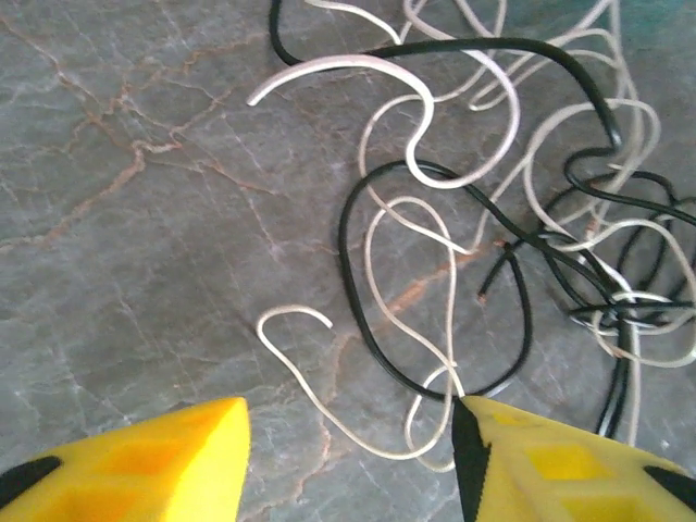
Depth reading at the spot at pixel (x=79, y=89), in centimetres? -> 12.9 cm
Give me the depth of the spot at pixel (x=446, y=236). I need it in centimetres. -> 17.4 cm
Kindly provide the distance between the spot at pixel (x=421, y=381) and the spot at pixel (x=79, y=89). I need it in centimetres. -> 15.5 cm
Which one is deeper in the image, the spot at pixel (x=133, y=158) or the spot at pixel (x=442, y=398)? -> the spot at pixel (x=442, y=398)
The spot at pixel (x=211, y=407) and the spot at pixel (x=419, y=70): how much farther off is the second one, in centimetres? -> 8.6 cm
What's the distance from my viewpoint to the spot at pixel (x=421, y=381), in centimetres? -> 16.9 cm
